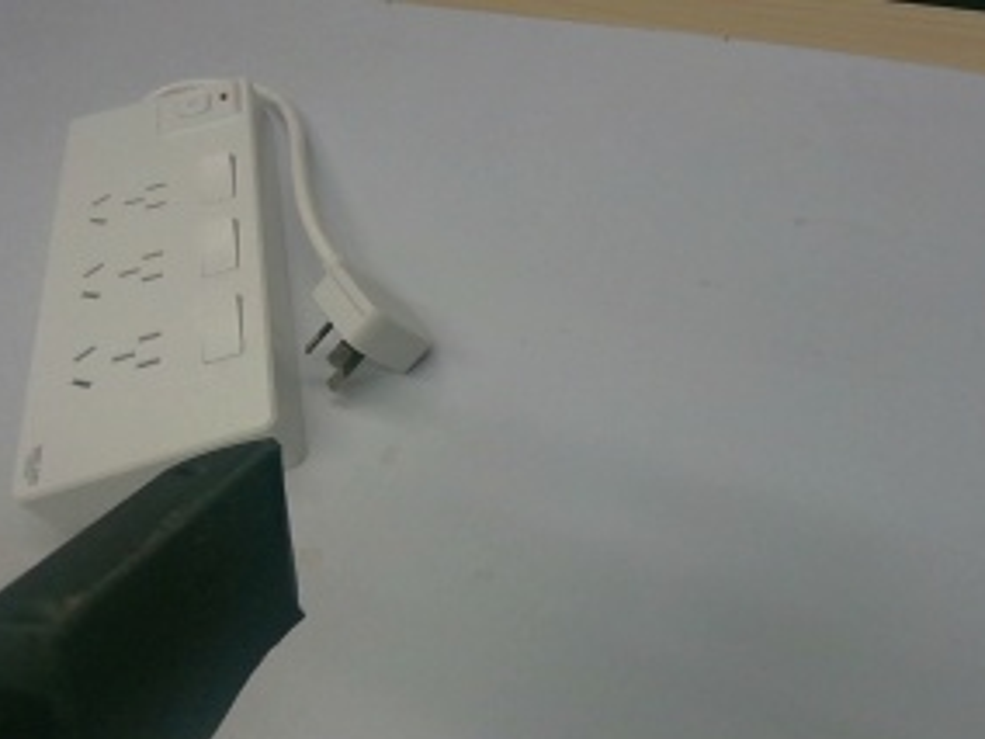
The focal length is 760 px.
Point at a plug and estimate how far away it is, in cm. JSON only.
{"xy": [383, 338], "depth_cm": 25.8}
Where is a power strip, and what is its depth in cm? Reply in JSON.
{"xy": [164, 383], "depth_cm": 25.6}
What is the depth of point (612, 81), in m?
0.370
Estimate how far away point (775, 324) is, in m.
0.279
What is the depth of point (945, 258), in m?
0.290
